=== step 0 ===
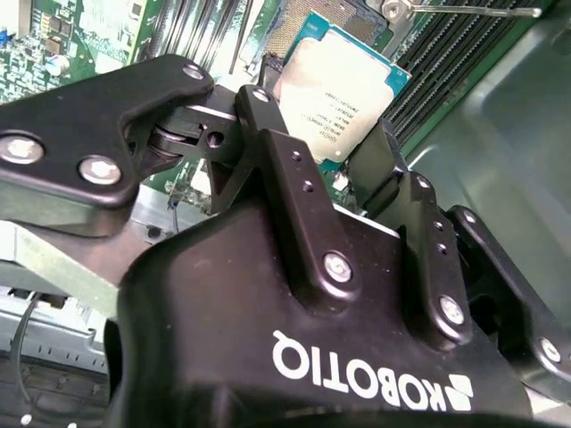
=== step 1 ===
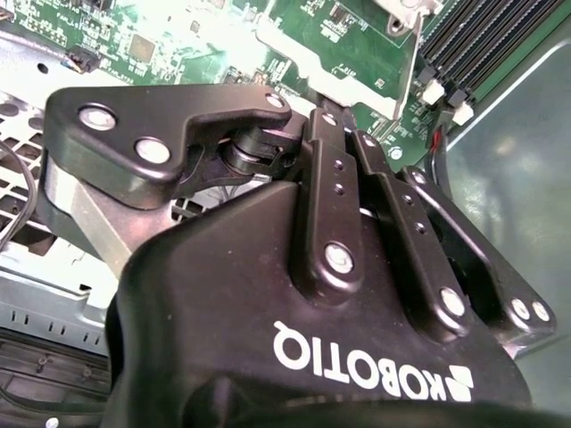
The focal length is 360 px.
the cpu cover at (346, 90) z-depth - 14 cm
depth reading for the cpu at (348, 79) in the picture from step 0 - 13 cm
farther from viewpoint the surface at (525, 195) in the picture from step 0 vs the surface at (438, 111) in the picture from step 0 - The surface at (438, 111) in the picture from step 0
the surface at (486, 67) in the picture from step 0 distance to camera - 19 cm
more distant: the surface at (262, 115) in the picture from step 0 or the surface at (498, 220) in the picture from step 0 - The surface at (498, 220) in the picture from step 0
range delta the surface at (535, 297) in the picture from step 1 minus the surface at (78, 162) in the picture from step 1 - 2 cm
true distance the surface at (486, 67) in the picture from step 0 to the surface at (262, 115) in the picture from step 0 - 16 cm
